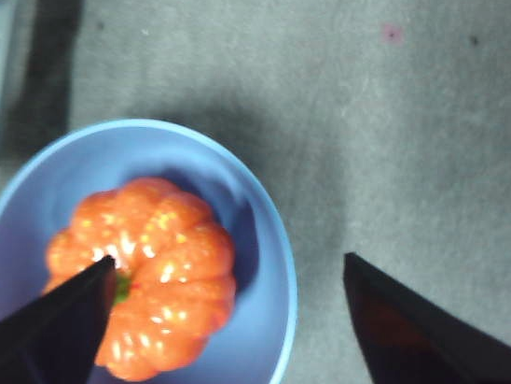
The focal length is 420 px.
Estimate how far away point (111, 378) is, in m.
0.196
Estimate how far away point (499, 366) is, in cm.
6.8
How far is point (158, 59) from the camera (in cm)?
23.3
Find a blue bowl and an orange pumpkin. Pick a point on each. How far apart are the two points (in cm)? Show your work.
Blue bowl: pixel (244, 357), depth ≈ 17.9 cm
Orange pumpkin: pixel (172, 252), depth ≈ 16.2 cm
Gap in the image plane ≈ 5.6 cm
Depth gap = 17.9 - 16.2 = 1.7 cm
Total distance = sqrt(gap in the image plane^2 + depth gap^2) = sqrt(5.6^2 + 1.7^2) = 5.9 cm
